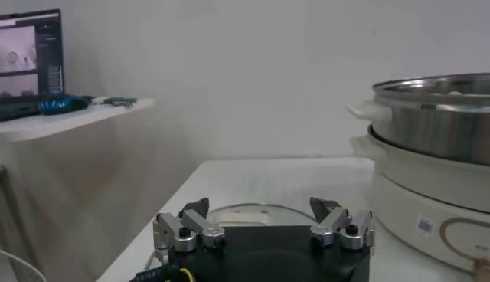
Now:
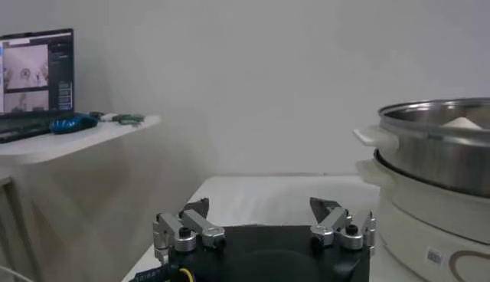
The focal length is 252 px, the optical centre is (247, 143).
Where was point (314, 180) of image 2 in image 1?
[309, 161]
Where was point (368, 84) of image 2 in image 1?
[363, 64]
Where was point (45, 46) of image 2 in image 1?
[32, 28]
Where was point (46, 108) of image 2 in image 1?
[35, 92]
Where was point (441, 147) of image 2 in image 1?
[434, 116]
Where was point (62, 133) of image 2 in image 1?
[52, 114]
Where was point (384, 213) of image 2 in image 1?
[377, 188]
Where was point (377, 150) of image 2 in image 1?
[371, 125]
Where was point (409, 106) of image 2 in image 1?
[402, 83]
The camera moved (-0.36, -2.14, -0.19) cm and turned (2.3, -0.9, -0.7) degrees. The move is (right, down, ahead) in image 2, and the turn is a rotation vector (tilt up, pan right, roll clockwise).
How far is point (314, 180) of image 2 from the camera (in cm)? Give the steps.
Match in image 1: (309, 161)
Lens distortion: small
Corrected for the turn = (309, 161) rotated by (-2.3, 0.9, 0.7) degrees = (313, 172)
Disparity in y = 172 - 180 = -8 px, too small to triangulate
Estimated depth ~ 69.7 cm
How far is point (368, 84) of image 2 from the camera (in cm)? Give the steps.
Match in image 1: (363, 64)
Lens distortion: small
Corrected for the turn = (363, 64) rotated by (-2.3, 0.9, 0.7) degrees = (367, 76)
Disparity in y = 76 - 84 = -8 px, too small to triangulate
Estimated depth ~ 64.9 cm
